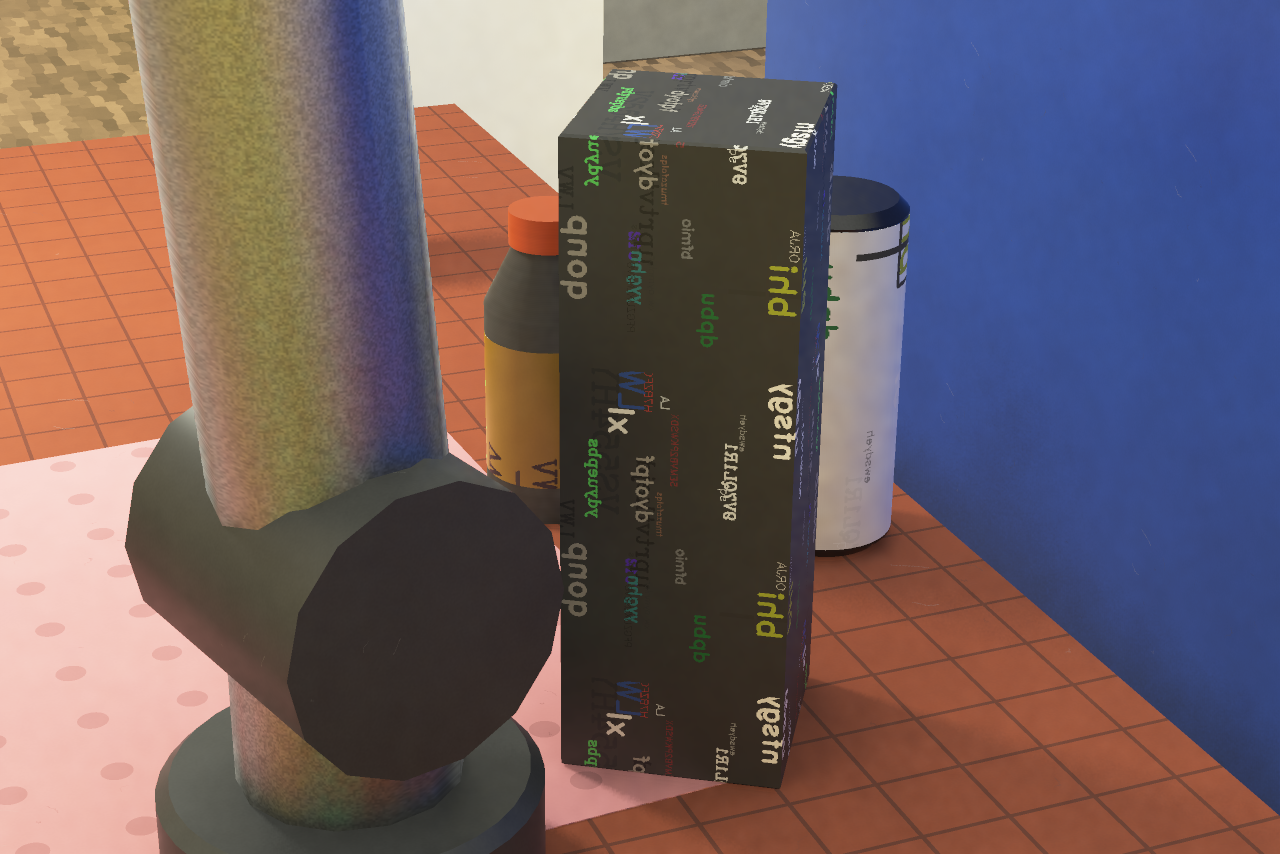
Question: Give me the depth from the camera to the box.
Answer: ~644 millimetres

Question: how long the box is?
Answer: ~216 millimetres

